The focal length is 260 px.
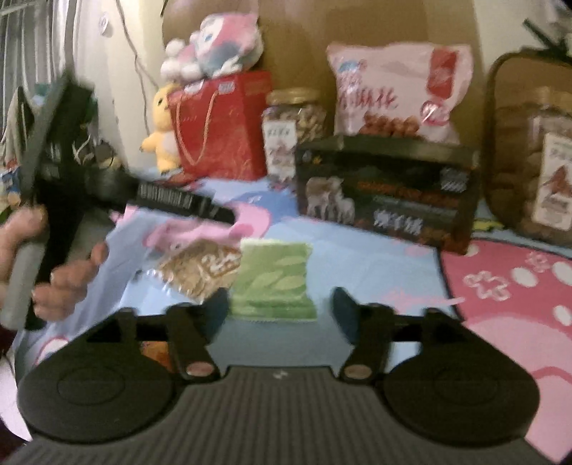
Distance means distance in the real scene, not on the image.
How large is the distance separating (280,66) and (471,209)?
1.444 feet

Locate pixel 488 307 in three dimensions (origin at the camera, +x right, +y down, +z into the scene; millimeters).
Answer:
(156, 58, 147)

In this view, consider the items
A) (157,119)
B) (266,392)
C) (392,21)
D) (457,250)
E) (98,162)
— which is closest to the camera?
(266,392)

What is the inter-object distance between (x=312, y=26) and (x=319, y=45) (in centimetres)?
4.3

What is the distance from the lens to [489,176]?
327 millimetres

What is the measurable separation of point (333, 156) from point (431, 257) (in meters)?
0.137

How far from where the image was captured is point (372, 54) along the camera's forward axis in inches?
12.99

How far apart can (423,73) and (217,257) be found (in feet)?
1.219

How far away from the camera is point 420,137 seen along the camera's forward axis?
310 mm

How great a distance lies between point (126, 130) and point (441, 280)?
2.910 feet

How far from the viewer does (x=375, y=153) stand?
9.05 inches

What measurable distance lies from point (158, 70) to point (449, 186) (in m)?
0.853

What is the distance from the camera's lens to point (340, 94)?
375 millimetres

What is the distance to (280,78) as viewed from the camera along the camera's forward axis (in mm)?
472

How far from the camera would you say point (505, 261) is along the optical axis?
0.602 feet

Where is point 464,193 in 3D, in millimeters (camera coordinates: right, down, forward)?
(159, -30, 186)

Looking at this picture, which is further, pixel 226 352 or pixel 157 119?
pixel 157 119

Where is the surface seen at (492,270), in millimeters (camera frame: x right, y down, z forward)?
(191, 37, 179)

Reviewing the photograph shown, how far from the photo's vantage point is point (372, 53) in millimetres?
332

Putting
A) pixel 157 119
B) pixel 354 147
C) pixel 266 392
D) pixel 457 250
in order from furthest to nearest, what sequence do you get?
1. pixel 157 119
2. pixel 354 147
3. pixel 457 250
4. pixel 266 392

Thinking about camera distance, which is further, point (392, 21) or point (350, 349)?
point (392, 21)

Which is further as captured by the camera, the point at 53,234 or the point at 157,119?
the point at 157,119

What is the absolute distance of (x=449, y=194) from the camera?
0.641 ft
